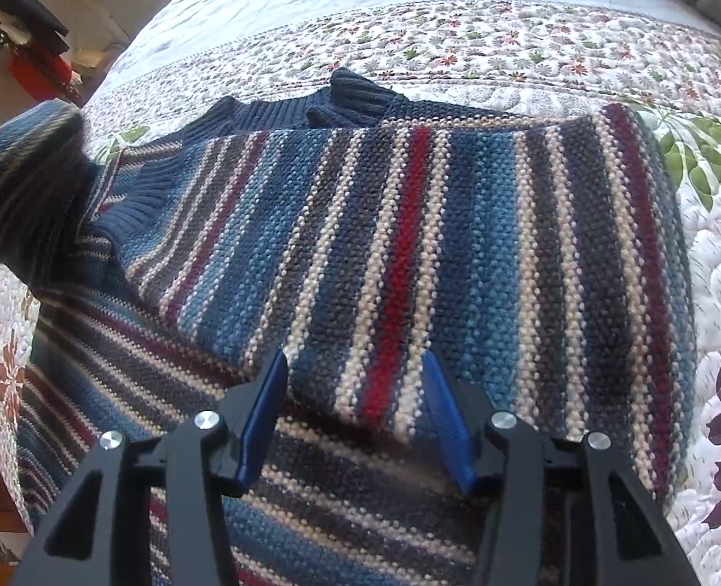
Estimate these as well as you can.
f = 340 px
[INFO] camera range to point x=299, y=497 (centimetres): 12.5
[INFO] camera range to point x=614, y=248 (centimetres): 10.0
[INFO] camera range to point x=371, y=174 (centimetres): 16.7
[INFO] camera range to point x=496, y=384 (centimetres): 11.7
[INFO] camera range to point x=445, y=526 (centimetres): 10.3
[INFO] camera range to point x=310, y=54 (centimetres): 26.5
